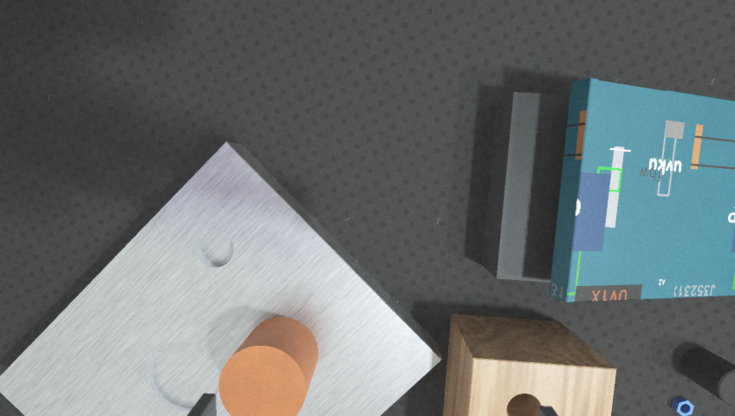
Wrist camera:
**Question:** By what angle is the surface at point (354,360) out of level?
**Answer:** 0 degrees

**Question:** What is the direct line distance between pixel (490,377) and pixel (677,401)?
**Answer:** 154 mm

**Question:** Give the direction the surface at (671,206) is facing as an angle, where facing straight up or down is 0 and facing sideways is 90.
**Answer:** 19 degrees

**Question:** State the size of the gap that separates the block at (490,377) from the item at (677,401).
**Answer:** 76 mm

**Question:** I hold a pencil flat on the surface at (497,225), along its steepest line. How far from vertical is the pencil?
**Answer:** 1 degree

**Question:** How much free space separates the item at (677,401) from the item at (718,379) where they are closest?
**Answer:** 13 mm

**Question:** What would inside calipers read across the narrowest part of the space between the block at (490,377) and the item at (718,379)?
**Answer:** 78 mm

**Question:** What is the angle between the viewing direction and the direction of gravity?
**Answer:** 5 degrees

